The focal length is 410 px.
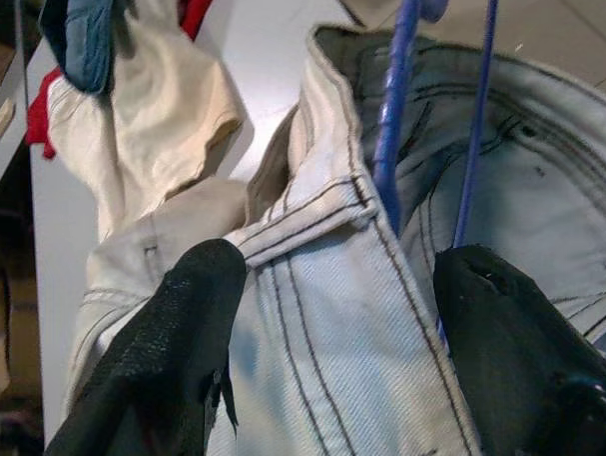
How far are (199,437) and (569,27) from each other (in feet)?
3.63

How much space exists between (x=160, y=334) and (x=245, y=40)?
407 millimetres

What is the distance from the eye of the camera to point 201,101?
1.368ft

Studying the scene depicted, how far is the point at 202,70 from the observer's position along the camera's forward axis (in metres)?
0.42

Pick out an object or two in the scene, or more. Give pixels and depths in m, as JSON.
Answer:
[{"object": "denim", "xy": [319, 333], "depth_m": 0.107}]

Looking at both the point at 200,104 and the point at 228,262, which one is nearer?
the point at 228,262

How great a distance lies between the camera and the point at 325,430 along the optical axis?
10.0cm

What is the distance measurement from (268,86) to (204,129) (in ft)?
0.26

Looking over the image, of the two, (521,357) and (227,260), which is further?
(227,260)

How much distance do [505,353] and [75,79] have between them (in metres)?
0.55

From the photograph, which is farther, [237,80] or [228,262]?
[237,80]

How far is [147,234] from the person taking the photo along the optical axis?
0.749 ft

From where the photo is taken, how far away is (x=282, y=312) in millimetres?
116

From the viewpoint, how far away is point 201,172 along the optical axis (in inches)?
16.05

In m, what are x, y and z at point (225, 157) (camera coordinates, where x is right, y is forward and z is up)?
(-0.077, 0.398, 0.069)

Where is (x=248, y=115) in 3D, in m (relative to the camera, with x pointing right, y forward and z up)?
(-0.053, 0.388, 0.108)

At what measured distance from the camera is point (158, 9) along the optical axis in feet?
1.49

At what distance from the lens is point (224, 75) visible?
41.1cm
